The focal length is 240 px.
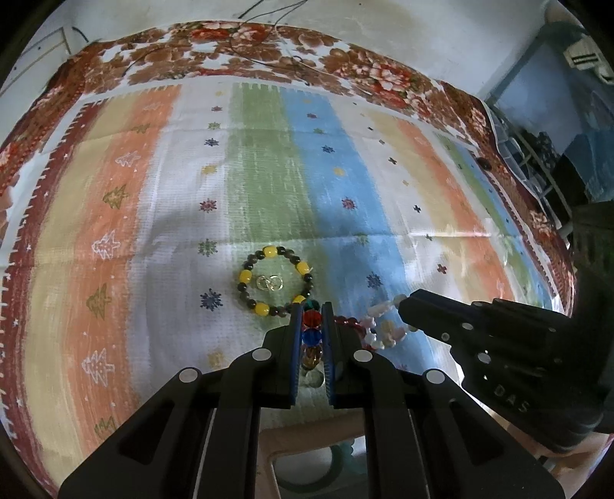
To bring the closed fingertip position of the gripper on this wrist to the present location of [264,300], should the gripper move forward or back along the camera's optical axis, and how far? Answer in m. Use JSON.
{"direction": "forward", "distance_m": 0.102}

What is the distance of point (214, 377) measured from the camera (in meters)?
0.069

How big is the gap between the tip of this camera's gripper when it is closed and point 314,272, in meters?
0.136

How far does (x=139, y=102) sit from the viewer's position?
0.990ft

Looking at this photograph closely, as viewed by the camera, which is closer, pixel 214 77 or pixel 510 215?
pixel 214 77

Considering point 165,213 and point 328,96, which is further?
point 328,96

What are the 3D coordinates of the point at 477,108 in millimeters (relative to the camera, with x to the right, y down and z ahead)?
(830, -723, 788)

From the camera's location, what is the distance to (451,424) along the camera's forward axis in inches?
1.69

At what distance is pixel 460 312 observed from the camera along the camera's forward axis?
0.119 m

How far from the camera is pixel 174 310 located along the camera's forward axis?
7.68 inches

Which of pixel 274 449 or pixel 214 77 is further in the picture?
pixel 214 77

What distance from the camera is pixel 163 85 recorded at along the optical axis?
1.120 feet

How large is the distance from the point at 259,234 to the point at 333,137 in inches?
10.18

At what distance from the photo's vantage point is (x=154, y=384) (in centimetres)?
15.3

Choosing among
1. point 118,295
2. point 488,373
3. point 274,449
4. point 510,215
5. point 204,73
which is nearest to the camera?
point 488,373

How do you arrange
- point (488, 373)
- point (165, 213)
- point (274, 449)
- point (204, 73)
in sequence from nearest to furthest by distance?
point (488, 373) < point (274, 449) < point (165, 213) < point (204, 73)

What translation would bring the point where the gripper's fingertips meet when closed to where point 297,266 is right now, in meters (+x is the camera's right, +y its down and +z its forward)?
(-0.015, -0.020, 0.128)

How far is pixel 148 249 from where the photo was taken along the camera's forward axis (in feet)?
0.690

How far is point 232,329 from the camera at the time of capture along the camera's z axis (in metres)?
0.209

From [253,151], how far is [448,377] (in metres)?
0.348

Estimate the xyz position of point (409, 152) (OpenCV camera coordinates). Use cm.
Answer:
(22.9, -23.6, 47.9)

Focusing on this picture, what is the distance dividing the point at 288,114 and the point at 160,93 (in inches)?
11.17

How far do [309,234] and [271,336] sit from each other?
200 millimetres

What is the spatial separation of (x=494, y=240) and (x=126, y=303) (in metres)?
0.690

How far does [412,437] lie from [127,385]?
0.754 ft

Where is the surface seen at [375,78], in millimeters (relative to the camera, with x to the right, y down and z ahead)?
(228, -617, 641)

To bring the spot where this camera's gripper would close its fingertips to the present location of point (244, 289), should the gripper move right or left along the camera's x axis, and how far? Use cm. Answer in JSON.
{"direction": "left", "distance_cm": 6.6}
